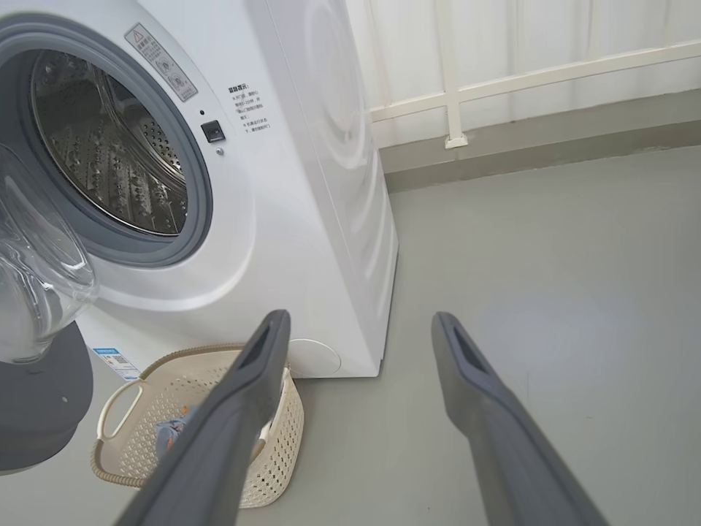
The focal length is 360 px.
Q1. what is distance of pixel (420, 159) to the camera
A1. ~1141 millimetres

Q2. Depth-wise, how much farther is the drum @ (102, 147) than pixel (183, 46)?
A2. ~274 millimetres

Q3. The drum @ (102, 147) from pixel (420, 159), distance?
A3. ~855 millimetres

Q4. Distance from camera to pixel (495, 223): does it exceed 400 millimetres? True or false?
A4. True

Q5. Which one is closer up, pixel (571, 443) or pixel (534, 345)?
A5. Pixel (571, 443)

